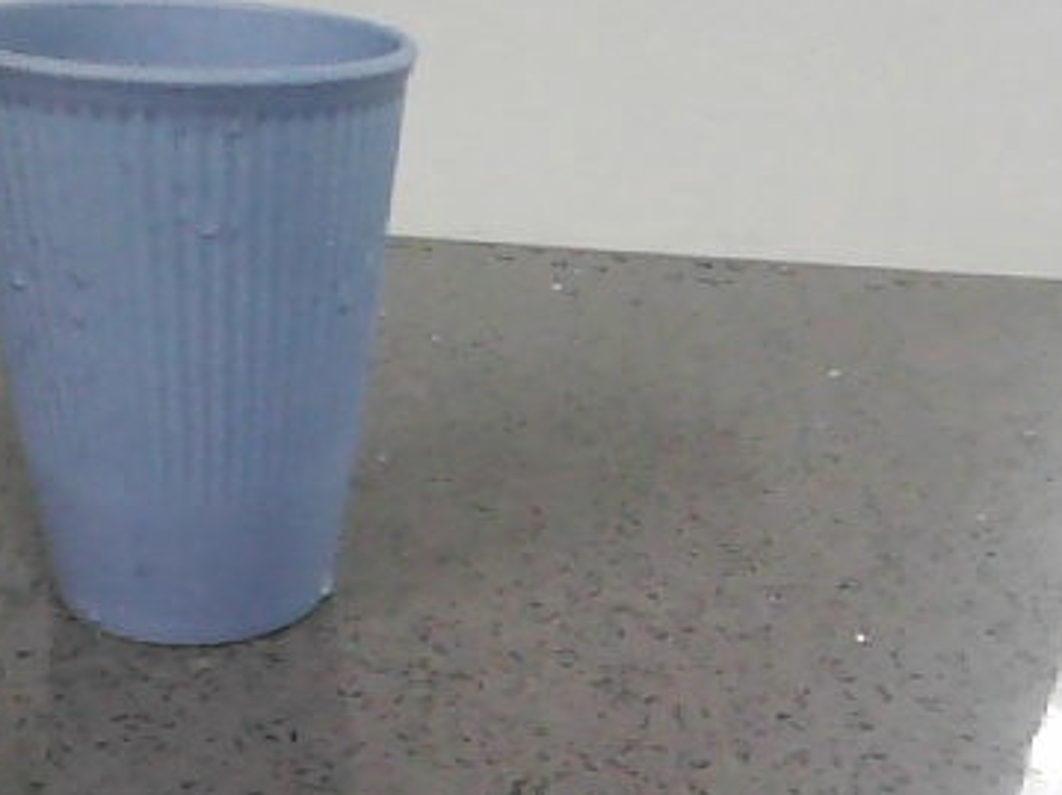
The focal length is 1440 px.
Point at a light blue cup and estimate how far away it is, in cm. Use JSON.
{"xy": [181, 314], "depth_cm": 23.6}
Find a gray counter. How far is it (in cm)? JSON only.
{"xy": [729, 684], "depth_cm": 27.8}
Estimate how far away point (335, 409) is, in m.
0.264
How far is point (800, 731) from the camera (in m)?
0.265
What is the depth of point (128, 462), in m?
0.252
